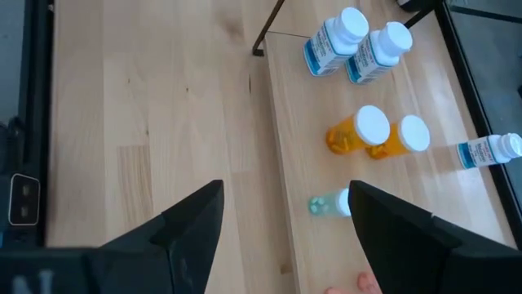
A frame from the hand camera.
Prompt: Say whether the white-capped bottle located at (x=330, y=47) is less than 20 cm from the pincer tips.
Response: No

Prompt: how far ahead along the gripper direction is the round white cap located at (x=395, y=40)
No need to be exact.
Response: Around 25 cm

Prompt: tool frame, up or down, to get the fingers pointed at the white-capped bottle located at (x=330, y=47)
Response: Up

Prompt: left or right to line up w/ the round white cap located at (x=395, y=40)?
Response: Right

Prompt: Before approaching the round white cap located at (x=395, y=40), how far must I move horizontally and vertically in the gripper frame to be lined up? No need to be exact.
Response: Right 15 cm; up 6 cm

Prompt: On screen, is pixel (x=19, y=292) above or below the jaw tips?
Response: Below

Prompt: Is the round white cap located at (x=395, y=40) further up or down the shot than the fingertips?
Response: Up

